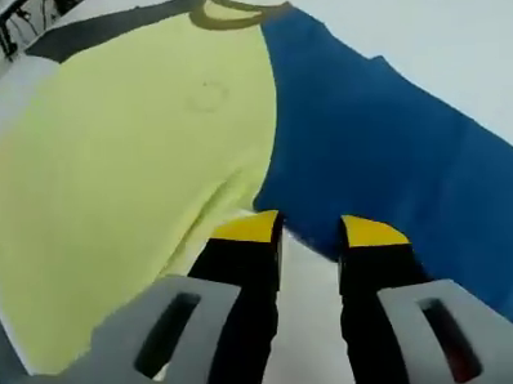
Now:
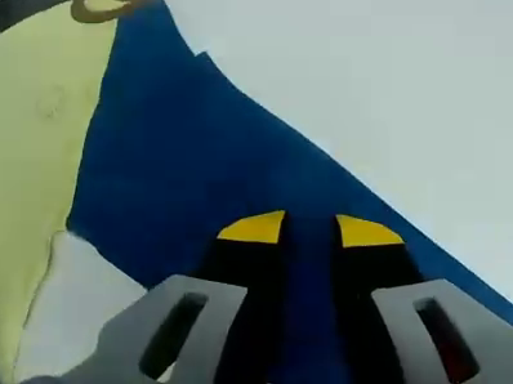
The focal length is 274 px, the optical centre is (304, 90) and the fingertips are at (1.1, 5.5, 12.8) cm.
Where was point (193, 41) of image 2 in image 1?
[356, 46]
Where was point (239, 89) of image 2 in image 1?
[415, 84]
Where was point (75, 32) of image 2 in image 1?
[208, 38]
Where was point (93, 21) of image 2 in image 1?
[225, 28]
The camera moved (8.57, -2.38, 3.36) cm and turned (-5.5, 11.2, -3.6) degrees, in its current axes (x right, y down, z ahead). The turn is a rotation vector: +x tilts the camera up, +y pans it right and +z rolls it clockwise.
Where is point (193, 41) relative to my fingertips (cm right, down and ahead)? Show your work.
In image 1: (356, 46)
Lens distortion: too large to triangulate
Depth ≈ 20.1 cm
Right of the camera ≈ -8.7 cm
Down from the camera ≈ -3.9 cm
Offset = (right, down, depth) - fingertips = (-8.7, -3.9, 20.1) - (1.1, 5.5, 12.8) = (-9.8, -9.4, 7.3) cm
If I closed now, would that point be between the fingertips? no
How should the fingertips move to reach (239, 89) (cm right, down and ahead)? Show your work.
In image 1: (415, 84)
Lens distortion: small
Corrected for the turn = (415, 84) rotated by (5.5, -11.2, 3.6) degrees = (358, 64)
Shift in x = 358 - 239 = 119 px
Pixels from centre = 358 - 304 = 54 px
Depth = (focal length × move right - pixels from centre × move ahead) / shift = (274 × 8.57 - 54 × 3.36) / 119 = (2348.18 - 181.44) / 119 = 2166.74 / 119 = 18.2 cm
Right of the camera = (x - centre x) × depth / focal length = (239 - 304) × 18.2 / 274 = -4.3 cm
Down from the camera = (y - centre y) × depth / focal length = (89 - 90) × 18.2 / 274 = -0.1 cm
Offset = (right, down, depth) - fingertips = (-4.3, -0.1, 18.2) - (1.1, 5.5, 12.8) = (-5.4, -5.6, 5.4) cm
If I closed now, would that point be between the fingertips? no
